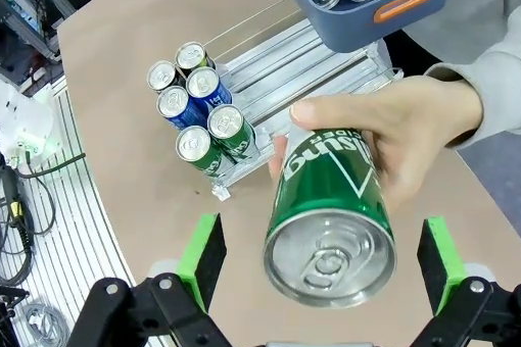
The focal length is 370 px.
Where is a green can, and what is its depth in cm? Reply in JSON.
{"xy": [194, 146], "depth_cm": 48.8}
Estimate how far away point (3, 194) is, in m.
0.76
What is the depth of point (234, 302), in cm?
53.4
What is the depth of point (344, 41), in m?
0.40
